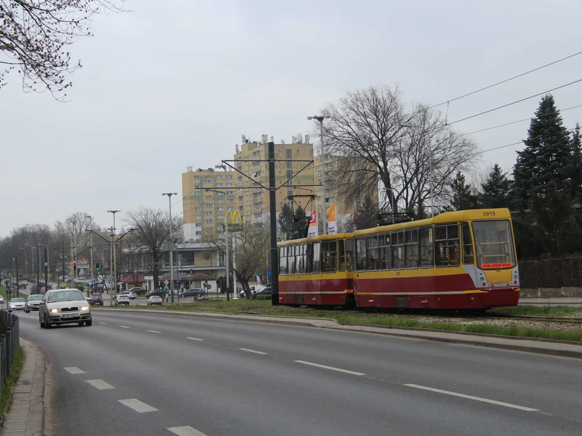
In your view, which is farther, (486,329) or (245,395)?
(486,329)

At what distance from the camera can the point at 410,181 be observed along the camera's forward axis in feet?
181

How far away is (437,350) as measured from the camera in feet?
49.4

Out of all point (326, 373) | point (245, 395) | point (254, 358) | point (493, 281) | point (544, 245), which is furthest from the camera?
point (544, 245)

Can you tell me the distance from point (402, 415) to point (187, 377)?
16.8ft

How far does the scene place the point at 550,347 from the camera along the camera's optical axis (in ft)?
45.6

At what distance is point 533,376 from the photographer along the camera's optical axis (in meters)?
10.9

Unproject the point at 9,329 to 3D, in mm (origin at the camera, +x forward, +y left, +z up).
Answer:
(13900, 5443, -2151)

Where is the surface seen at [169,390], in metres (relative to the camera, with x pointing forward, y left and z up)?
(10.91, 1.84, -2.62)

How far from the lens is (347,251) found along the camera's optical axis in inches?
1247

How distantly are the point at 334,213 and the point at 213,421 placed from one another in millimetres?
35967

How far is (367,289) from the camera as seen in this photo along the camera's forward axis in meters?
29.6

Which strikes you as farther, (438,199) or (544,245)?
(438,199)

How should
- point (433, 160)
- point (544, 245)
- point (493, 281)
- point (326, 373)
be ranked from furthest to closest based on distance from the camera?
point (433, 160) > point (544, 245) > point (493, 281) > point (326, 373)

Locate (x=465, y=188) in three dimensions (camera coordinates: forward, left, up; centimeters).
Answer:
(5134, -1243, 210)

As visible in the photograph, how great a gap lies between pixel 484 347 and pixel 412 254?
1104 cm

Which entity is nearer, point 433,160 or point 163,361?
point 163,361

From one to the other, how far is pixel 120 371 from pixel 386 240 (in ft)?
53.4

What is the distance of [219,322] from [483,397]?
2001cm

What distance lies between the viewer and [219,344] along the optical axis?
18495mm

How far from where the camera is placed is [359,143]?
180 feet

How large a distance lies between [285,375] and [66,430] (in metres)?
4.46

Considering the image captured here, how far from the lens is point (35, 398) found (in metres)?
10.3
